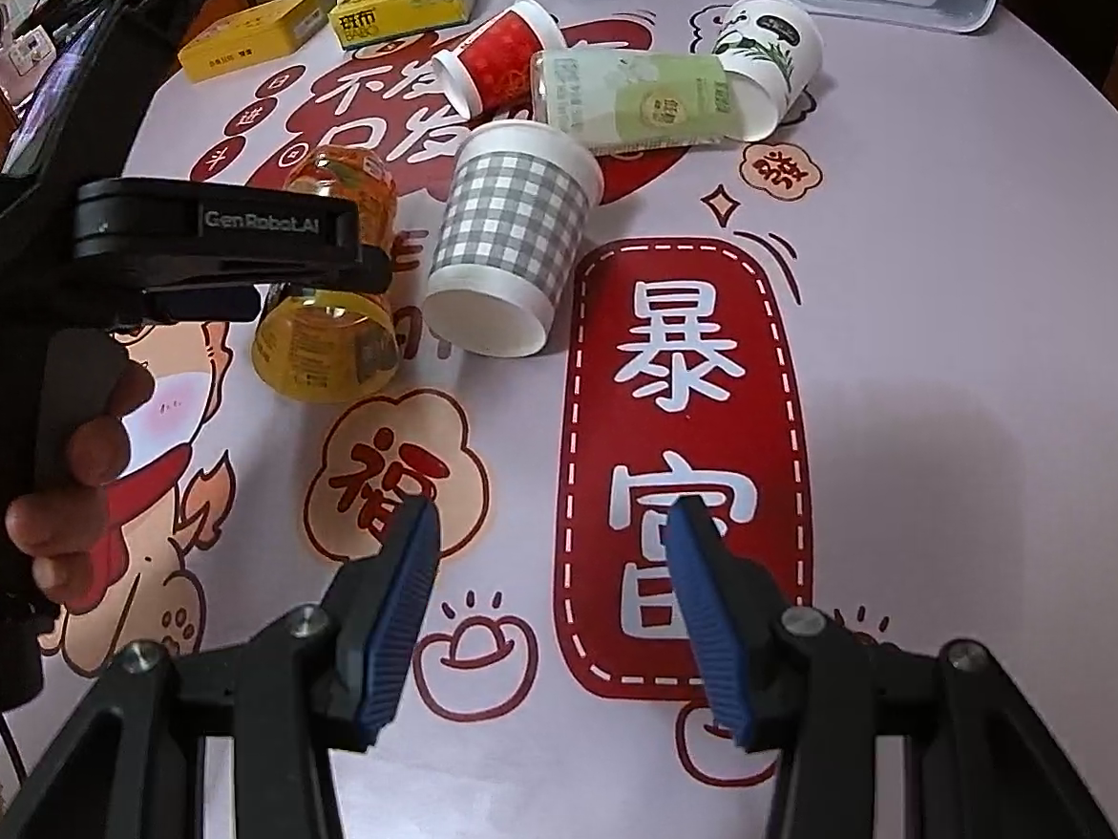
Seen from the camera, the cup at (526, 188) lies at a depth of 9.0 inches.
The real width of the cup at (526, 188) is roughly 2.3 inches.
The maximum extent of the cup at (526, 188) is roughly 4.1 inches.
